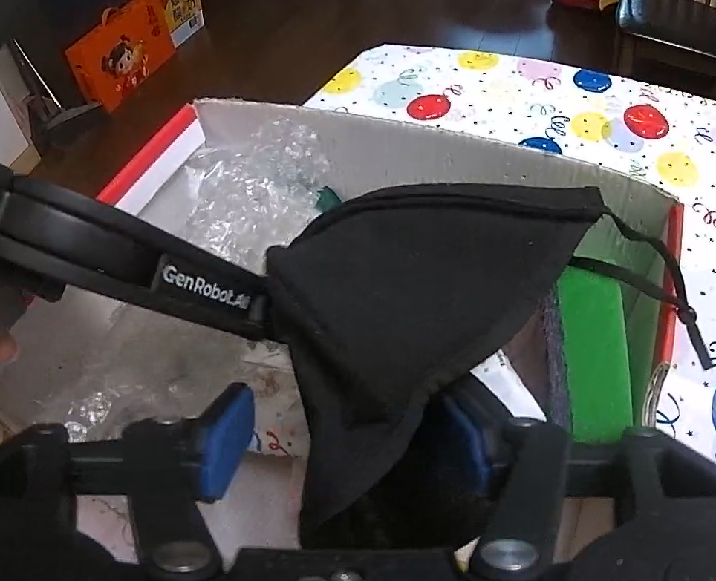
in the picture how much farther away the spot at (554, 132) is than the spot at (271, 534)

~174 mm.

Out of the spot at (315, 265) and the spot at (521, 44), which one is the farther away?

The spot at (521, 44).

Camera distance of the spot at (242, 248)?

~276 mm.

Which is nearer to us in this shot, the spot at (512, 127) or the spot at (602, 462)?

The spot at (602, 462).

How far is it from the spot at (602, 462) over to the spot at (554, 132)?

~380 mm.

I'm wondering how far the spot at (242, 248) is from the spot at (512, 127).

~263 mm.

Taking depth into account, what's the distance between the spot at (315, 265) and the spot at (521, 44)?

~2078 mm.

